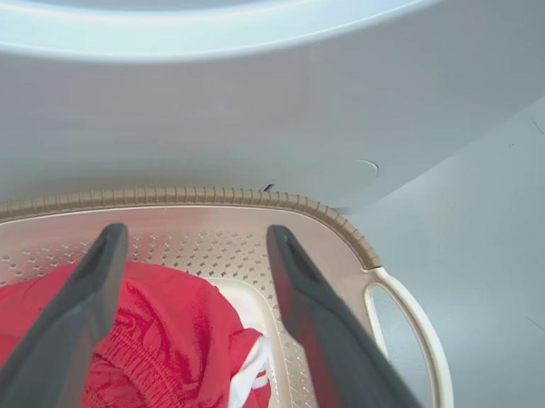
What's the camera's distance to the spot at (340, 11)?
About 16.3 cm
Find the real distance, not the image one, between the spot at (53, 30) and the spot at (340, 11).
About 12.3 cm
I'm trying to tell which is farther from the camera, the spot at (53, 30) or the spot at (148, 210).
The spot at (148, 210)
